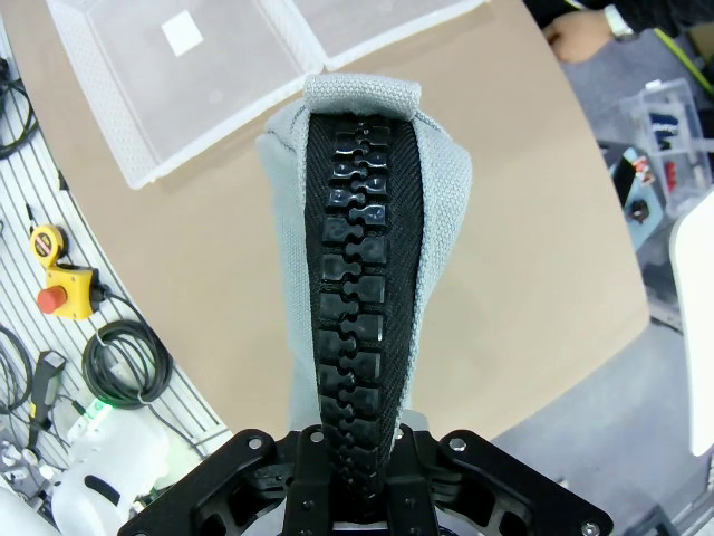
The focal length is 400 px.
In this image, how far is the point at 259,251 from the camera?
439 millimetres

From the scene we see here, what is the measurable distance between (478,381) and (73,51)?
2.037 feet

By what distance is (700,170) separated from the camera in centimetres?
130.2

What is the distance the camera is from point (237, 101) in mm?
397

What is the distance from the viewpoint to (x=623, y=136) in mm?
1335

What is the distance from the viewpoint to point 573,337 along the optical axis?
500mm

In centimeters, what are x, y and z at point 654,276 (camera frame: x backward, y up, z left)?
(-145.6, -0.3, -130.8)

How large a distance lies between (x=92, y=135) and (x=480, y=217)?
47.1 cm

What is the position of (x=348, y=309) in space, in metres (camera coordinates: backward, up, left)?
(-0.083, -0.007, 0.002)

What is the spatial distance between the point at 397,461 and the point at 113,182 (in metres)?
0.45

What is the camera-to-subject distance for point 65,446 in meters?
0.59

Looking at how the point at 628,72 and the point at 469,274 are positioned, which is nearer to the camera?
the point at 469,274

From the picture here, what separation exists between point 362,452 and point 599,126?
5.496 ft

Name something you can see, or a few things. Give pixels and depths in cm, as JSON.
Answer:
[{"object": "pouch", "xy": [446, 191], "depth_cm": 9.8}]

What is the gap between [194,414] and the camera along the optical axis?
61.1 cm

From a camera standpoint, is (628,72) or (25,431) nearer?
(25,431)

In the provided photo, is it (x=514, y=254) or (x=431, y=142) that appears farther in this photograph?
(x=514, y=254)

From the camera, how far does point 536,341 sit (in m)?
0.49
